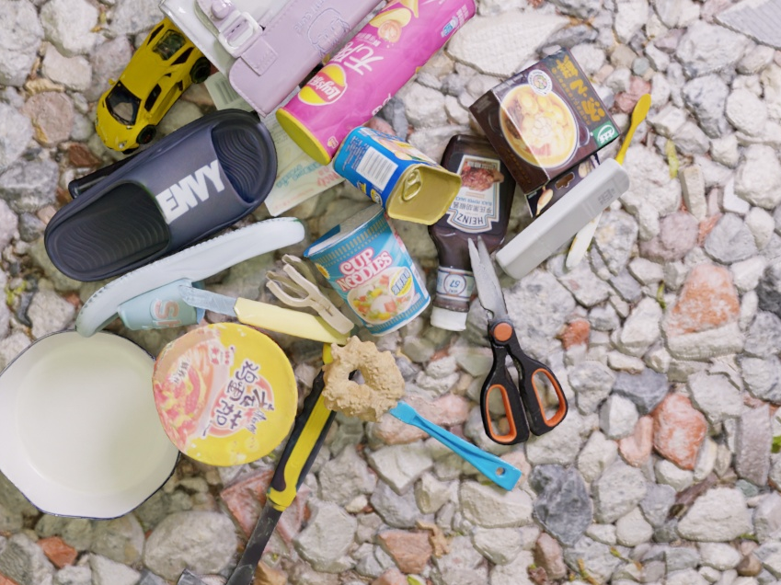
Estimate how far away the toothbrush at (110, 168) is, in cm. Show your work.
Edge pixels: (66, 189), (253, 113)
True span across the line of sight ≈ 20.5 cm
Apparent span = √((253 − 66)² + (189 − 113)²) = 202 px
Focal length ≈ 840 px
Distance from the camera = focal length × true span ÷ apparent span = 840 × 20.5 ÷ 202 = 85.2 cm
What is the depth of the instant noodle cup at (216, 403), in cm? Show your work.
Edge pixels: (153, 394), (297, 394)
True span across the line of sight ≈ 14.5 cm
Apparent span = 297 − 153 = 144 px
Distance from the camera = focal length × true span ÷ apparent span = 840 × 14.5 ÷ 144 = 84.6 cm
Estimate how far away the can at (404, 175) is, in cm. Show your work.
Edge pixels: (341, 143), (447, 209)
True span across the line of sight ≈ 12.0 cm
Apparent span = √((447 − 341)² + (209 − 143)²) = 125 px
Distance from the camera = focal length × true span ÷ apparent span = 840 × 12.0 ÷ 125 = 80.6 cm
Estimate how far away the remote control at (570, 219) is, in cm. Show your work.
Edge pixels: (504, 271), (624, 169)
True span across the line of sight ≈ 15.7 cm
Apparent span = √((624 − 504)² + (271 − 169)²) = 157 px
Distance from the camera = focal length × true span ÷ apparent span = 840 × 15.7 ÷ 157 = 84.0 cm
